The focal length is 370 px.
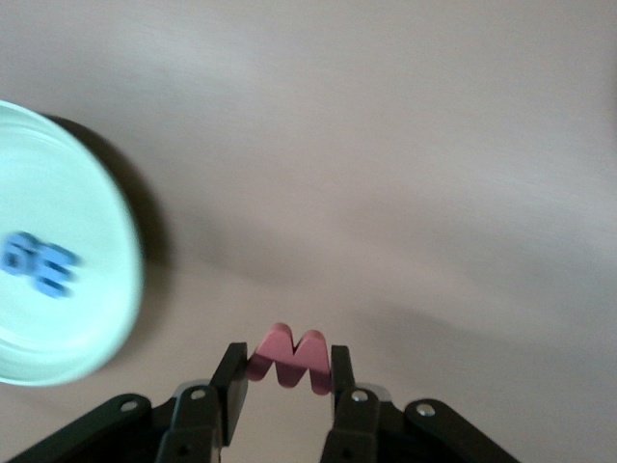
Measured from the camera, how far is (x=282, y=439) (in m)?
0.290

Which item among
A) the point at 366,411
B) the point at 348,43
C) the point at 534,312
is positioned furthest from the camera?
the point at 534,312

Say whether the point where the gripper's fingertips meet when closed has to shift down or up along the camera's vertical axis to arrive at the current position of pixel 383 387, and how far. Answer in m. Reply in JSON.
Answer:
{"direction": "down", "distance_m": 0.048}

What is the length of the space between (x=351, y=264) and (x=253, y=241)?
0.226ft

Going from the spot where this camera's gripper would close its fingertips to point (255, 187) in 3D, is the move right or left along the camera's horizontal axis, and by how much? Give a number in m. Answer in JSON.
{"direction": "left", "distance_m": 0.027}

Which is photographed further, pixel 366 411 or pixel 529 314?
pixel 529 314

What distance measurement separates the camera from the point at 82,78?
0.246 metres

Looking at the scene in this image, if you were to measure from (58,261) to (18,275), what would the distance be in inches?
1.37

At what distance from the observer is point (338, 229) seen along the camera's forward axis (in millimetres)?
249

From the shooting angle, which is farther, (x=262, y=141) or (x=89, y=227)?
(x=89, y=227)

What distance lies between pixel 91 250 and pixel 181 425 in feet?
0.702

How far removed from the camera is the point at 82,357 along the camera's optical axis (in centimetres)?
27.1

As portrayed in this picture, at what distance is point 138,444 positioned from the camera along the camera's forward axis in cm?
10.4

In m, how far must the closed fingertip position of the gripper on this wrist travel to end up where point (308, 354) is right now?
0.025

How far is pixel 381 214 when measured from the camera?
243mm

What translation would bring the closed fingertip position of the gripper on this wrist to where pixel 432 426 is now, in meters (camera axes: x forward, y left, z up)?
(-0.063, -0.043, 0.010)

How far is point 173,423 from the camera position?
100 millimetres

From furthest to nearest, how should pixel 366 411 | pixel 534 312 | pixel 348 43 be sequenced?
pixel 534 312 > pixel 348 43 > pixel 366 411

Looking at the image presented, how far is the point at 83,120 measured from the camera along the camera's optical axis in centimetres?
25.2

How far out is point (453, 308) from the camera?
0.251 m

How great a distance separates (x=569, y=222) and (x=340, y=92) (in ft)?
0.538

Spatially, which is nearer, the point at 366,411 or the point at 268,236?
the point at 366,411

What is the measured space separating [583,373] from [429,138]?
0.628 ft

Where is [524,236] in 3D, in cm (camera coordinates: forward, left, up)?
(23.6, -13.6, -0.1)

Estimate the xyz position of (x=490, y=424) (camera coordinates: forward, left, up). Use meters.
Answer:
(0.267, -0.129, -0.137)

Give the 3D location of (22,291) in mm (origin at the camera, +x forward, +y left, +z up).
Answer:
(282, 220, -43)

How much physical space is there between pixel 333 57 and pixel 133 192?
16.1 cm
